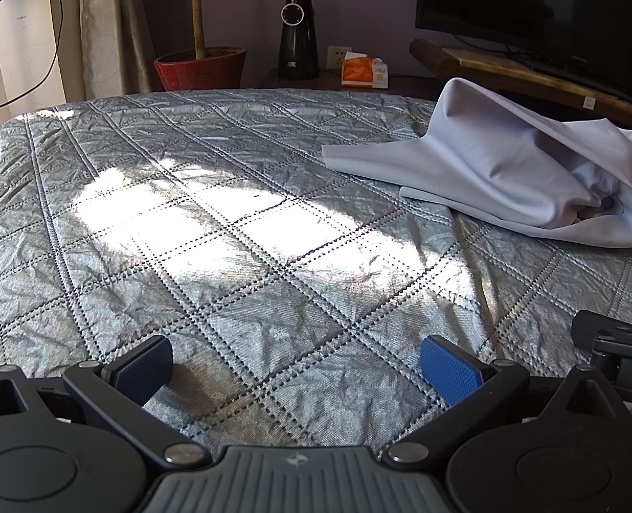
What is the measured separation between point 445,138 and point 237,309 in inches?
7.88

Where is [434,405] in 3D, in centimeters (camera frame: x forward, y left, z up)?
(11.9, -4.5, -5.6)

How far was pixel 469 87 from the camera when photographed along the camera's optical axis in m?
0.218

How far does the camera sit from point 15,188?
8.62 inches

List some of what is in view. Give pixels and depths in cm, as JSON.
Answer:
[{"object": "crumpled grey garment", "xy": [518, 177], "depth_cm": 21.2}, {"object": "bed", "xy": [196, 233], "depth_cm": 18.7}]

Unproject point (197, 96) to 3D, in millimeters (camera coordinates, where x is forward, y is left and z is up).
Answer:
(374, 141, 193)

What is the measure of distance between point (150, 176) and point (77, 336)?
14.5 centimetres

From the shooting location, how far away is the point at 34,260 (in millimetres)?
159

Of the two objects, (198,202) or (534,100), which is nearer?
(198,202)

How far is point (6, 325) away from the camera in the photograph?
0.124 m

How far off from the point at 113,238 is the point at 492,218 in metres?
0.235

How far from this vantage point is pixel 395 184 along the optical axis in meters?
0.240

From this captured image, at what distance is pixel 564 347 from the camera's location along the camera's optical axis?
13.7 cm

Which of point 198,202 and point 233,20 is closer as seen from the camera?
point 198,202

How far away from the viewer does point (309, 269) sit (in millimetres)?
171

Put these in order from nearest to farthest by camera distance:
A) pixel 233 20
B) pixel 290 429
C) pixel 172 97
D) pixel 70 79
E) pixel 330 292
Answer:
pixel 290 429
pixel 330 292
pixel 172 97
pixel 70 79
pixel 233 20

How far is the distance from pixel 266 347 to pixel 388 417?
0.180 feet

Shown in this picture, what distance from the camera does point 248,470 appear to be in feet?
0.176
